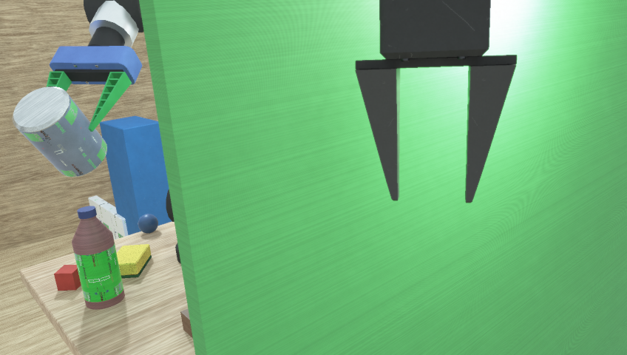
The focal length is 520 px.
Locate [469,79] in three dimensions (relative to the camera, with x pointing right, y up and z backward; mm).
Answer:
(97, 60, -319)

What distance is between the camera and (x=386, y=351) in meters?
0.51

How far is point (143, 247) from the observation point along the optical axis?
3.598 ft

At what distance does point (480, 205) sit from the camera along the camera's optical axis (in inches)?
22.64

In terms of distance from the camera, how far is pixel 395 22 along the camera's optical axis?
1.033ft

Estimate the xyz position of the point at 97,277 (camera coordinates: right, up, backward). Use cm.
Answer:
(-37.9, -17.6, -91.0)

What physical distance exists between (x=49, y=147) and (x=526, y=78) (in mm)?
588

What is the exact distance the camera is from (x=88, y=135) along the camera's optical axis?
2.259ft

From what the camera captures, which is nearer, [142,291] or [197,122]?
[197,122]

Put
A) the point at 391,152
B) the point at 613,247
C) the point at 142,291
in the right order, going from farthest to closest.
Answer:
the point at 142,291
the point at 613,247
the point at 391,152

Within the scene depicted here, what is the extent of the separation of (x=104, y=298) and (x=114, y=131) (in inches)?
78.71

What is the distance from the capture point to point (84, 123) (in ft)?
2.23

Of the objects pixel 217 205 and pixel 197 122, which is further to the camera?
pixel 217 205

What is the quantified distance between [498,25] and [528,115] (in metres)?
0.13

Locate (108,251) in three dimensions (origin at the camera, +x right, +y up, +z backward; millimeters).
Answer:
(-363, -130, -913)

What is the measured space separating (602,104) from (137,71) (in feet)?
2.21

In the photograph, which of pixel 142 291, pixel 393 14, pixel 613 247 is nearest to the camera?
pixel 393 14

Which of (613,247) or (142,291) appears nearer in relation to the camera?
(613,247)

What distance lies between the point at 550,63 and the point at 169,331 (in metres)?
0.69

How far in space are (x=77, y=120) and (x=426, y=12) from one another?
515 millimetres

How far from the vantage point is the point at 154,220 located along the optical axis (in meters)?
1.24

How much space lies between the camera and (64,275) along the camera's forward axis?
99.3cm

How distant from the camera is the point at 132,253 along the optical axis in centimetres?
107.1
